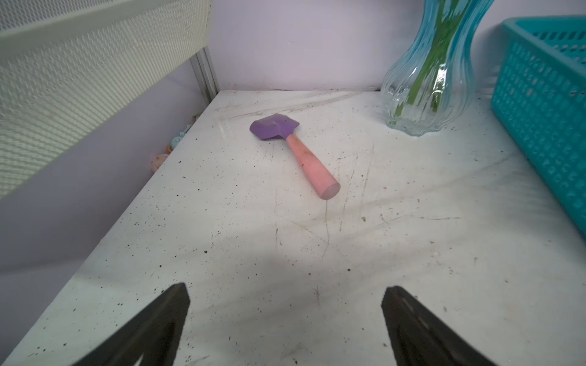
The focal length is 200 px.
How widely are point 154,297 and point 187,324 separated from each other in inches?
1.78

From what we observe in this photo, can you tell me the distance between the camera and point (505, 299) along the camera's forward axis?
0.170 metres

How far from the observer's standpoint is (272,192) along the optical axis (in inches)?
10.44

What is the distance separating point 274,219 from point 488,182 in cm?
26.2

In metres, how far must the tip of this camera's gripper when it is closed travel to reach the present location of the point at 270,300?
0.105

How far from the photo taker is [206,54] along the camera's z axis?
0.427m

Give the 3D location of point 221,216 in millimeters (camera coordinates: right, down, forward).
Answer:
(-82, 40, 249)

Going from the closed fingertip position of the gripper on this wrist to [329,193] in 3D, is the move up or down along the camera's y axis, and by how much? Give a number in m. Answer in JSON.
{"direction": "up", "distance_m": 0.036}

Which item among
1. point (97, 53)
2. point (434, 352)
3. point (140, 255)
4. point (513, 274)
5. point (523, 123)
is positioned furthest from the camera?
point (523, 123)

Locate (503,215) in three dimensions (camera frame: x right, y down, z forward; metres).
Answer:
(0.228, 0.035, 0.217)

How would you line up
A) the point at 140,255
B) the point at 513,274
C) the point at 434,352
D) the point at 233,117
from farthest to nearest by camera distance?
the point at 233,117 > the point at 140,255 > the point at 513,274 > the point at 434,352

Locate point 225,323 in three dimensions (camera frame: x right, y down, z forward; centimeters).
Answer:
(-5.5, 11.5, 17.7)

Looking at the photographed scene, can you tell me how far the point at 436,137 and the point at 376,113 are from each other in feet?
0.320

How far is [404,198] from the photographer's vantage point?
242 millimetres

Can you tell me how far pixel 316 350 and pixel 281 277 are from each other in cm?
6.0

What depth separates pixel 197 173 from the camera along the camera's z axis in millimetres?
302

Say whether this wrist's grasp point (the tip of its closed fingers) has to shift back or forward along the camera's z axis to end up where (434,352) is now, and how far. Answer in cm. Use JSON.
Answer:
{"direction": "back", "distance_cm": 2.7}

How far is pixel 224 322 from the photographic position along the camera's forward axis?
0.581 feet

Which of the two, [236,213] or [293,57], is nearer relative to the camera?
[236,213]

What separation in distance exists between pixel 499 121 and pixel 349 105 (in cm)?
23.0

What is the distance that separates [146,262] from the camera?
0.720 feet

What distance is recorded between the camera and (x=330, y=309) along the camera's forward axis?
0.579 feet

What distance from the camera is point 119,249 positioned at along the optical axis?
0.232 m

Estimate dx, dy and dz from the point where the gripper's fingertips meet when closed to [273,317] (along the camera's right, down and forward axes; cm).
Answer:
(-1.3, 6.0, 8.1)

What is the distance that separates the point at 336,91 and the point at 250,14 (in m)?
0.204

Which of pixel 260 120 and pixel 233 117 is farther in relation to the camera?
pixel 233 117

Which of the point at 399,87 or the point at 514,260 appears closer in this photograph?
the point at 514,260
